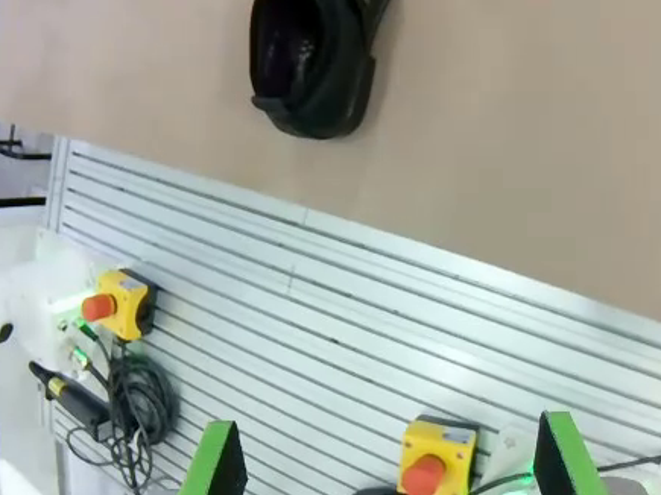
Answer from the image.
Q: hey which is further back, the slatted panel seen at (397, 322) or the shoe seen at (328, 9)
A: the slatted panel
Q: Where along the depth axis is pixel (411, 90), counting from the camera?
A: 0.437 meters
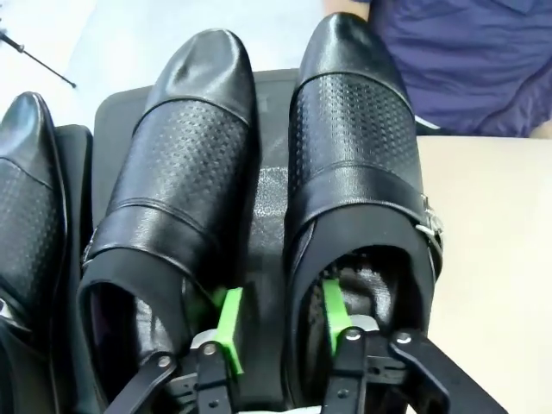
Q: hey which is further back, pixel (71, 335) or pixel (342, 76)
A: pixel (71, 335)
Q: Where along the depth axis is pixel (18, 183), counting from the camera?
A: 0.158 meters
